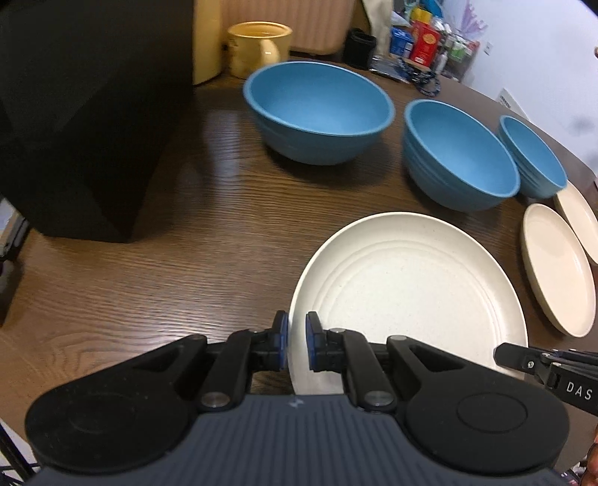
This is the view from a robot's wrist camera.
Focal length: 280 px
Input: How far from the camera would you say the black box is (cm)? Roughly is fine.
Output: 13 centimetres from the camera.
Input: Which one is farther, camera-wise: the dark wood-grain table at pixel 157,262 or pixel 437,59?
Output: It's pixel 437,59.
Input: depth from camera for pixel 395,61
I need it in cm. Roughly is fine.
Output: Roughly 47 centimetres from the viewpoint.
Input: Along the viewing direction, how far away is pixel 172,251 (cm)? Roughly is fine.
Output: I'd say 23 centimetres.
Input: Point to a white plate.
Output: 407,292
